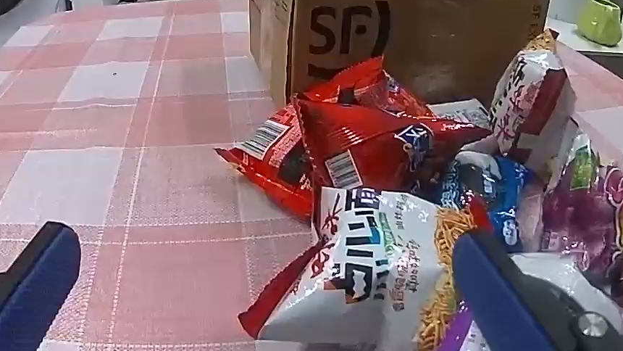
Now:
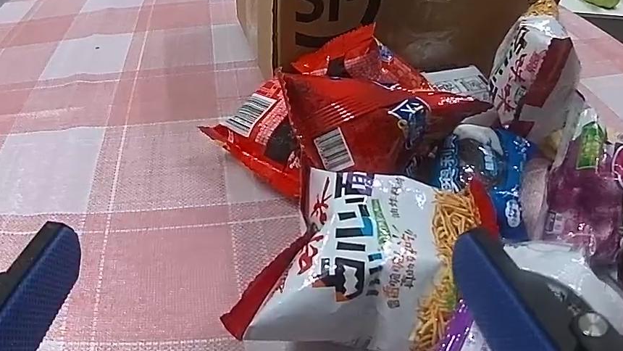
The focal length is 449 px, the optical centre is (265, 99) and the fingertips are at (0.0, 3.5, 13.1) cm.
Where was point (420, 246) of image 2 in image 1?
[423, 255]
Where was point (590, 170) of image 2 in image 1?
[583, 191]
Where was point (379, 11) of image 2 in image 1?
[387, 45]
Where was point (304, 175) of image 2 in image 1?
[315, 194]
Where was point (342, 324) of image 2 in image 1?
[350, 326]
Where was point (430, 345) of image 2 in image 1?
[432, 347]
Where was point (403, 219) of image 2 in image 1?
[408, 231]
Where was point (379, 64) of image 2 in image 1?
[386, 93]
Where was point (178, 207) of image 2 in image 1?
[194, 222]
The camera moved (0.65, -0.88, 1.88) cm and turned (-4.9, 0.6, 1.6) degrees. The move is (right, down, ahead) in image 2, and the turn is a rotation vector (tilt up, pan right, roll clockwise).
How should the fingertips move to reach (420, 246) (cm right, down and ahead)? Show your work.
Same point in image 1: (423, 255)
Lens distortion: significant, but it mostly cancels in the depth
Corrected for the turn = (423, 255) rotated by (4.9, -0.6, -1.6) degrees = (418, 208)
Disparity in y = 208 - 246 = -38 px
Pixels from centre = 208 - 99 = 109 px
Depth = (focal length · move down - pixels from centre · move ahead) / disparity = (449 · (-0.88) - 109 · 1.88) / (-38) = (-395.12 - 204.92) / (-38) = -600.04 / (-38) = 15.8 cm
Right of the camera ≈ 6.0 cm
Down from the camera ≈ 5.7 cm
Offset = (right, down, depth) - fingertips = (6.0, 5.7, 15.8) - (0.0, 3.5, 13.1) = (6.0, 2.2, 2.7) cm
Is that point where the fingertips would close? no
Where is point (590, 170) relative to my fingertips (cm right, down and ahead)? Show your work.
Same point in image 1: (583, 191)
Lens distortion: too large to triangulate
Depth by eye ≈ 19.0 cm
Right of the camera ≈ 17.3 cm
Down from the camera ≈ 3.8 cm
Offset = (right, down, depth) - fingertips = (17.3, 3.8, 19.0) - (0.0, 3.5, 13.1) = (17.3, 0.3, 5.9) cm
Is that point where the fingertips would close? no
